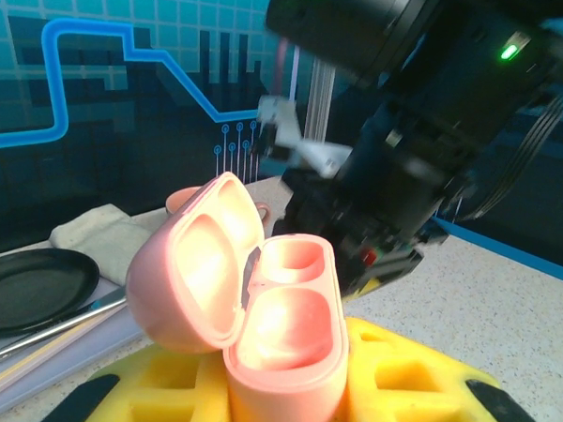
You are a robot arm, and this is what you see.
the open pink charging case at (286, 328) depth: 7.1 cm
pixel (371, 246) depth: 17.3 cm
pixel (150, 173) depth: 62.2 cm
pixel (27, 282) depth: 42.3 cm
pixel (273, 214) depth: 67.3 cm
